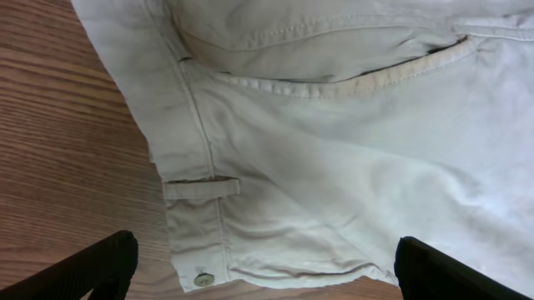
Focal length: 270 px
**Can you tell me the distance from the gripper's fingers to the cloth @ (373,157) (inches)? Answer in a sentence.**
The gap from the gripper tips to the cloth is around 6.6 inches.

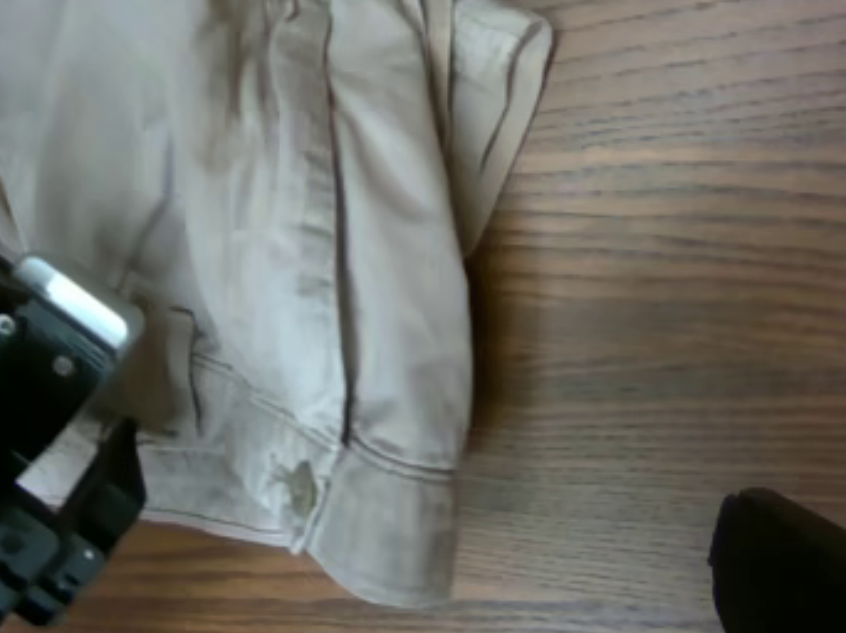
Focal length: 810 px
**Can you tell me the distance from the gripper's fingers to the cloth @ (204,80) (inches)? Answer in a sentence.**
The gap from the gripper tips to the cloth @ (204,80) is around 8.7 inches.

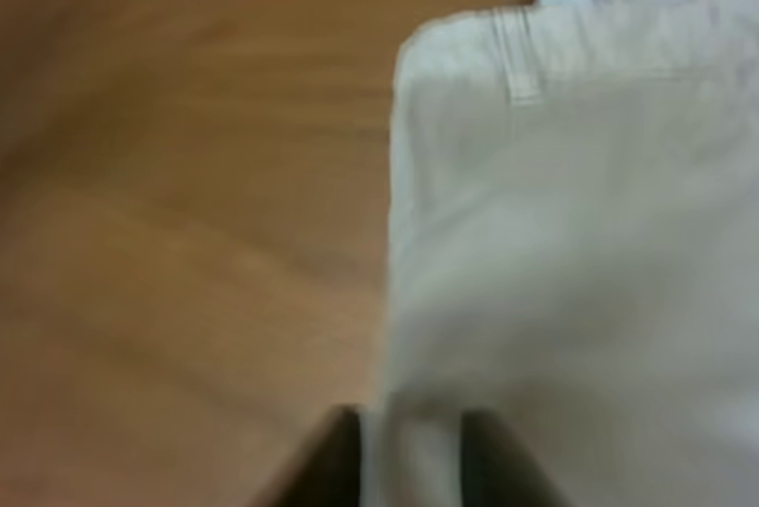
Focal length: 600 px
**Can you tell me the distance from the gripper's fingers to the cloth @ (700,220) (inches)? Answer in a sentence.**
The gap from the gripper tips to the cloth @ (700,220) is around 8.1 inches.

